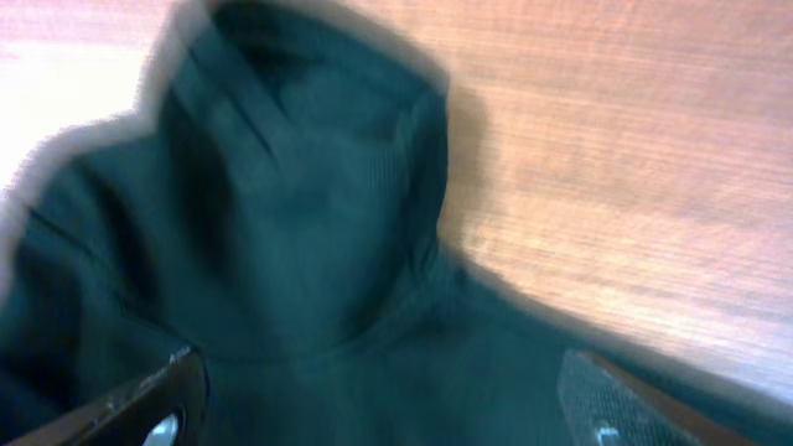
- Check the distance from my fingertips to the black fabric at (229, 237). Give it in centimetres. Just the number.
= 9.5
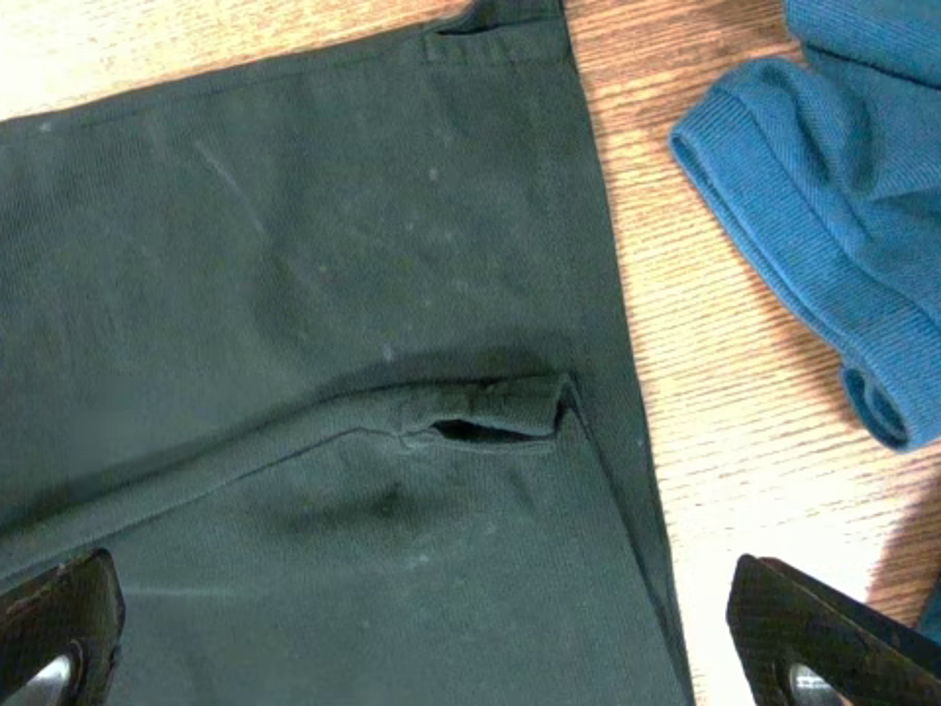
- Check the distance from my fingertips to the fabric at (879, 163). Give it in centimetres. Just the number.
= 17.2
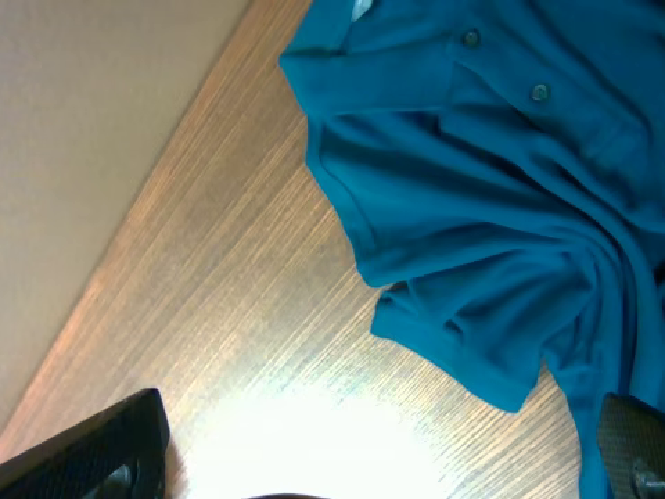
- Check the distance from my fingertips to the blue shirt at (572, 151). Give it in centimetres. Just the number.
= 23.6
